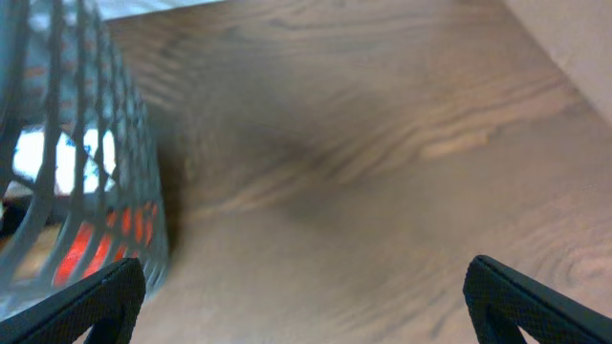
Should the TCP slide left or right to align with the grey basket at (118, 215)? Left
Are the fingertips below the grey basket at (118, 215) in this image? Yes
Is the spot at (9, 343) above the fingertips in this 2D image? No
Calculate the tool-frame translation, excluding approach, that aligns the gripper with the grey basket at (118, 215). Left: 11.7cm, down: 3.5cm
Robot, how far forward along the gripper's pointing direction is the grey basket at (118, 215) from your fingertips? 9.1cm
